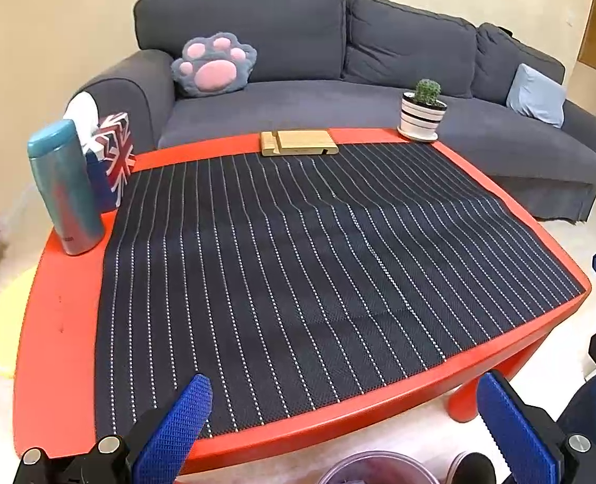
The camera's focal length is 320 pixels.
<question>Is the Union Jack tissue box at [112, 159] nearer the camera than the grey sofa at [341, 62], or is it the reverse?</question>
<answer>the Union Jack tissue box</answer>
<question>Less than 80 cm between the lens and the potted cactus at [422, 112]? Reply YES or NO.</question>
<answer>YES</answer>
<question>Camera-to-wooden stand at [296, 143] range?</question>
<answer>53.0 cm</answer>
<question>So how far away from us is the black striped mat at [315, 267] in this picture?</question>
<answer>33.0 cm</answer>
<question>The spot at pixel [509, 189] vs the spot at pixel [321, 473]: is the first one nearer the camera? Reply YES or NO.</question>
<answer>NO</answer>
<question>How far off is the spot at pixel [566, 217] from whoever took this picture?</question>
<answer>128.6 cm</answer>
